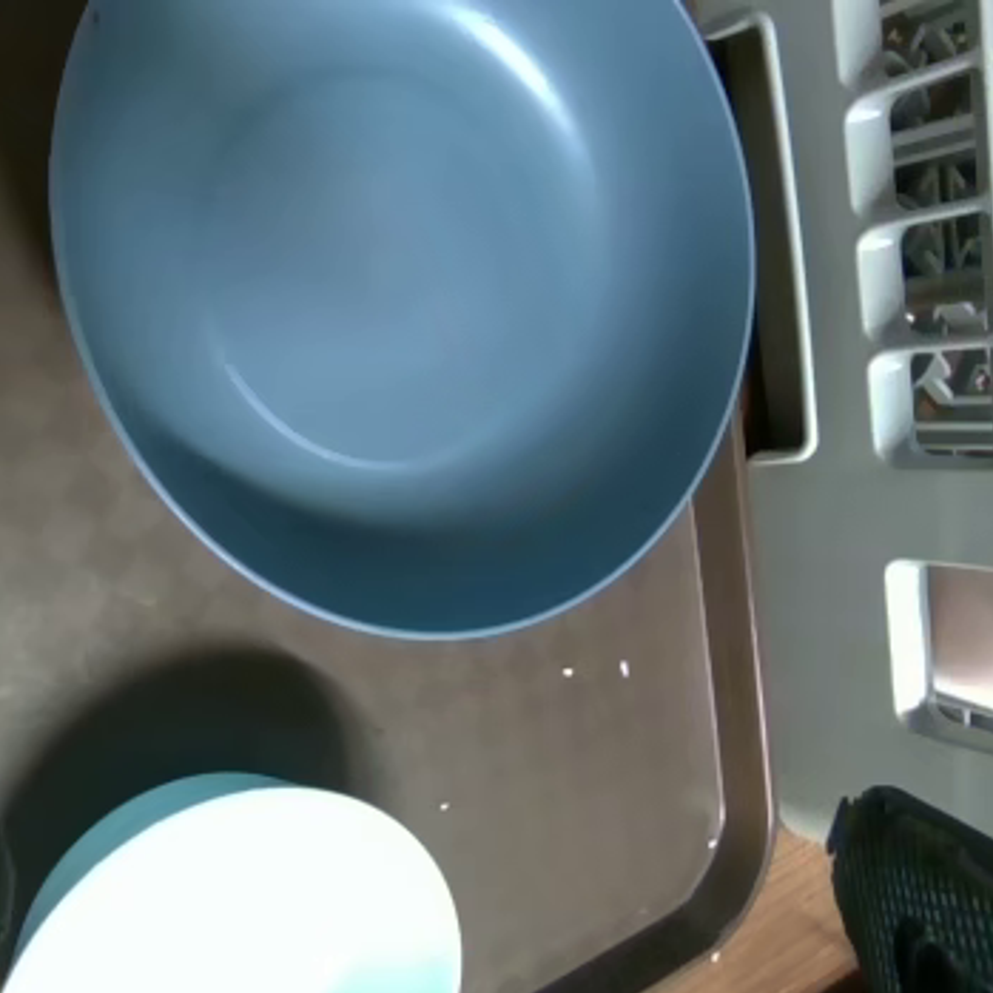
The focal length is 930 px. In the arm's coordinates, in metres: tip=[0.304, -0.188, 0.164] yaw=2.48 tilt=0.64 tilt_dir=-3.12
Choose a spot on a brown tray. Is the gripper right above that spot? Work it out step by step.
Brown tray: at (12, 650)
Going straight down, the gripper lands at: (87, 601)
Error right in the image ~ -0.018 m
Error up in the image ~ -0.011 m
Image right, in the arm's axes = (cos(yaw), sin(yaw)) = (cos(2.48), sin(2.48)) = (-0.789, 0.614)
Image up, in the arm's axes = (-sin(yaw), cos(yaw)) = (-0.614, -0.789)
Move = error right * image right + error up * image up = -0.018 * (-0.789, 0.614) + (-0.011) * (-0.614, -0.789) = (0.021, -0.002) m
Goal = tip + move = (0.304, -0.188) + (0.021, -0.002) = (0.325, -0.190) m
Distance to move = sqrt(0.021**2 + (-0.002)**2) = 0.021 m
Lined up (within 0.02 m)? 0.021 >= 0.02, so no
